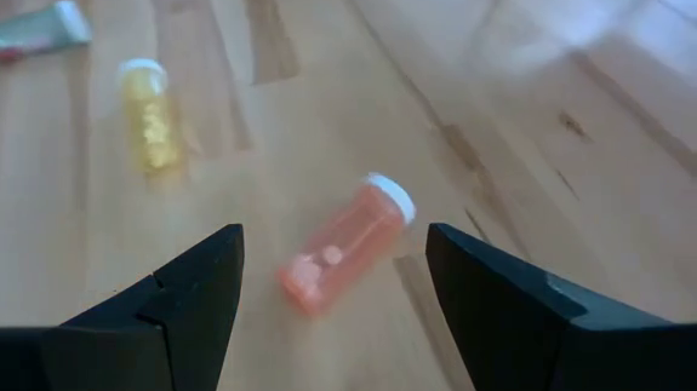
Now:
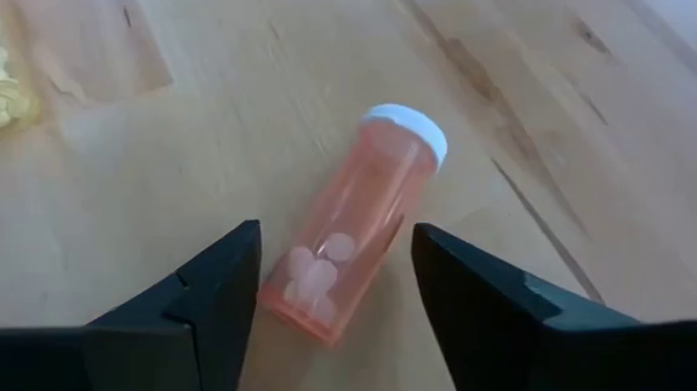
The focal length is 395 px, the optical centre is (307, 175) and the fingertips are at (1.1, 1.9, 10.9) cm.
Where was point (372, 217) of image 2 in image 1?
[357, 239]
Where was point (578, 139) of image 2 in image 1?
[542, 199]
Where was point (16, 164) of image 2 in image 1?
[163, 189]
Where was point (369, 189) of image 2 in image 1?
[359, 222]
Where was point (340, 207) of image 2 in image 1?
[335, 230]
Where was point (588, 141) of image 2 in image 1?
[551, 201]
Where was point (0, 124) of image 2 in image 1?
[158, 166]
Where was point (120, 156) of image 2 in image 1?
[218, 188]
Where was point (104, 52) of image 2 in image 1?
[217, 128]
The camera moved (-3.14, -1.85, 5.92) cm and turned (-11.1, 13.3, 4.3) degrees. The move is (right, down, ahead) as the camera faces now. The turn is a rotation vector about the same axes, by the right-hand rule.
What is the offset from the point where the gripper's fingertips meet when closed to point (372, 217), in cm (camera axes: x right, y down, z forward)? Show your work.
In image 1: (357, 239)
Lens distortion: small
Corrected for the turn = (357, 239) rotated by (11.1, -13.3, -4.3) degrees = (266, 161)
Shift in x = 266 - 372 = -106 px
Pixels from centre = 266 - 307 = -41 px
Depth = (focal length * move right - pixels from centre * move ahead) / shift = (395 * (-3.14) - (-41) * 5.92) / (-106) = (-1240.3 - (-242.72)) / (-106) = -997.58 / (-106) = 9.4 cm
Right of the camera = (x - centre x) * depth / focal length = (372 - 307) * 9.4 / 395 = 1.5 cm
Down from the camera = (y - centre y) * depth / focal length = (217 - 175) * 9.4 / 395 = 1.0 cm
From the fingertips = (right, down, depth) - fingertips = (1.5, 1.0, 9.4) - (1.1, 1.9, 10.9) = (0.4, -0.9, -1.5) cm
Between the fingers? maybe
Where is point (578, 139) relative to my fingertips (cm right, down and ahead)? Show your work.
In image 1: (542, 199)
Lens distortion: small
Corrected for the turn = (542, 199) rotated by (11.1, -13.3, -4.3) degrees = (431, 110)
Shift in x = 431 - 578 = -147 px
Pixels from centre = 431 - 307 = 124 px
Depth = (focal length * move right - pixels from centre * move ahead) / shift = (395 * (-3.14) - 124 * 5.92) / (-147) = (-1240.3 - 734.08) / (-147) = -1974.38 / (-147) = 13.4 cm
Right of the camera = (x - centre x) * depth / focal length = (578 - 307) * 13.4 / 395 = 9.2 cm
Down from the camera = (y - centre y) * depth / focal length = (139 - 175) * 13.4 / 395 = -1.2 cm
From the fingertips = (right, down, depth) - fingertips = (9.2, -1.2, 13.4) - (1.1, 1.9, 10.9) = (8.1, -3.1, 2.5) cm
Between the fingers? no
